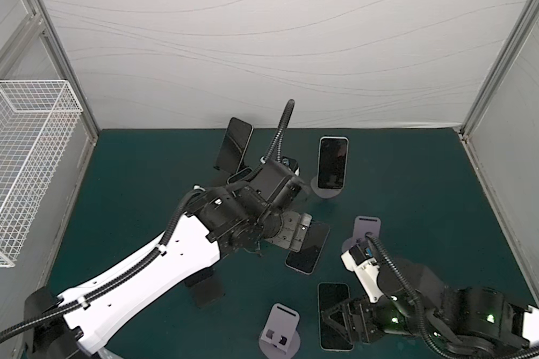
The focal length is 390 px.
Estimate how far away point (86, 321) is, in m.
0.417
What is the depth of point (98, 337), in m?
0.411
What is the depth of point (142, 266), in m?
0.444
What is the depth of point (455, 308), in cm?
53.7
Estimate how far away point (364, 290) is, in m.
0.623
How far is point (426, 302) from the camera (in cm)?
50.0
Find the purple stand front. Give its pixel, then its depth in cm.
(280, 341), 78.4 cm
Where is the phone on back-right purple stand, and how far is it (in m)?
(332, 169), 1.033 m
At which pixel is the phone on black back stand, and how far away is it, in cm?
(234, 139), 138.7 cm
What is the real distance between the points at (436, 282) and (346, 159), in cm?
52.0
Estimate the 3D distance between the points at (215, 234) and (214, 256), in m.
0.034
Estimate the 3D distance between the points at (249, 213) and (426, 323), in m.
0.271
